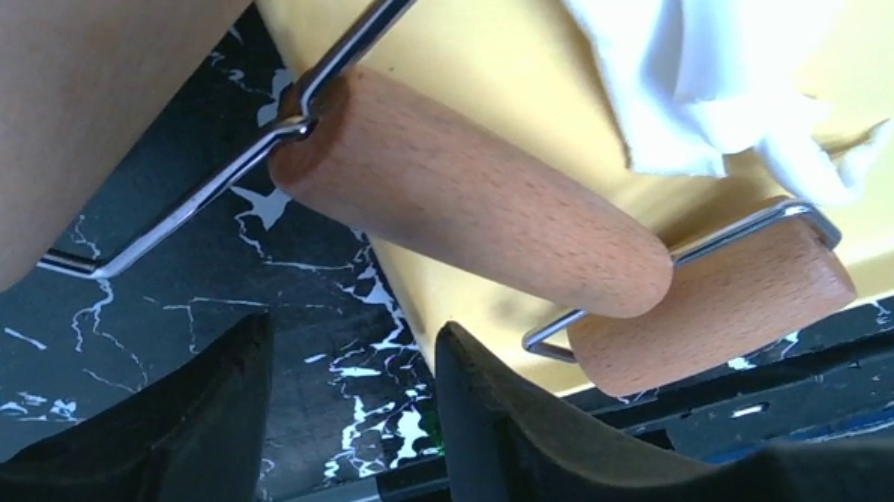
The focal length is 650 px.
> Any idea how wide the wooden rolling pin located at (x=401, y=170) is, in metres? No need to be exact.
Probably around 0.02m.
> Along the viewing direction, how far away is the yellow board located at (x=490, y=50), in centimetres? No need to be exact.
It's roughly 11cm from the lens.
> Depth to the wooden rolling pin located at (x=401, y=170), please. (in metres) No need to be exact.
Maybe 0.09m.
